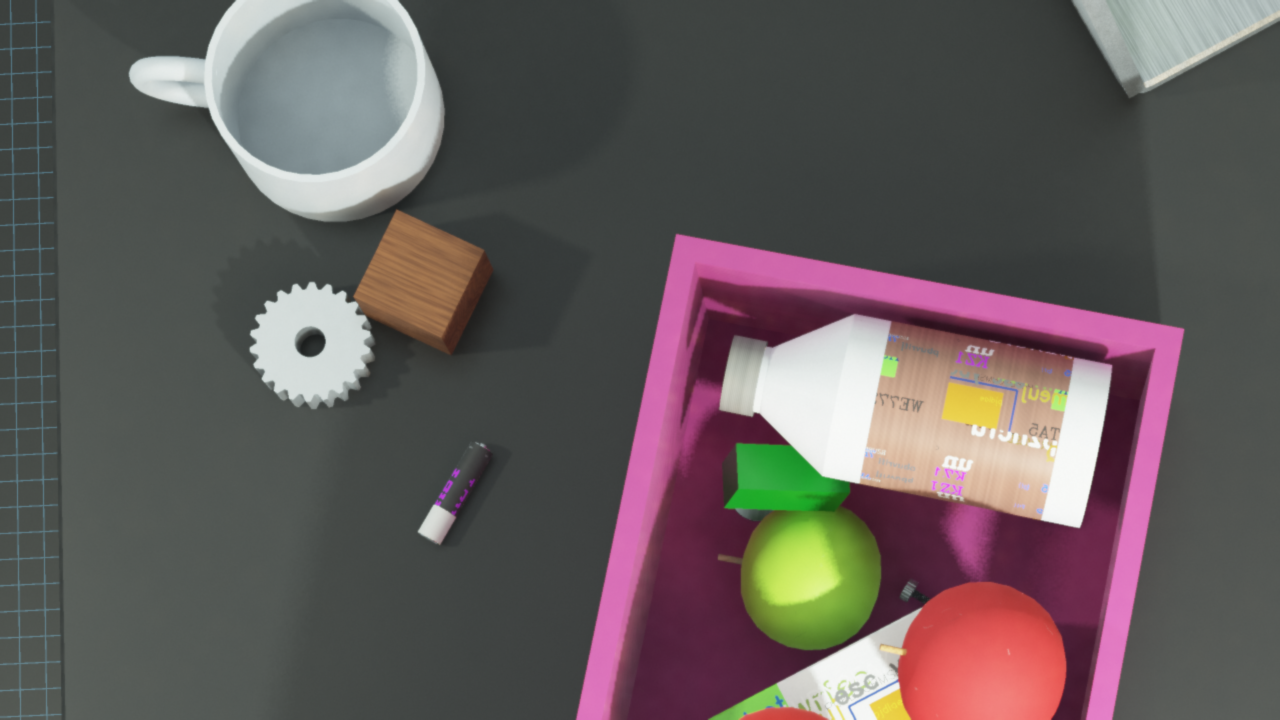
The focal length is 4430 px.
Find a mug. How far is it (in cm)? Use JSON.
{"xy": [315, 101], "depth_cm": 186.7}
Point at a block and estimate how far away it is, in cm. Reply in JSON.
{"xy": [777, 480], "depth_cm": 174.9}
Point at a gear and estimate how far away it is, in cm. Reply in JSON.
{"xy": [301, 324], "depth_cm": 183.5}
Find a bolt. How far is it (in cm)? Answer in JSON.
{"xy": [913, 592], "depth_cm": 180.9}
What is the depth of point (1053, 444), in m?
1.697
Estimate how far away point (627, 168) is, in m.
1.858
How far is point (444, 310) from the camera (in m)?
1.810
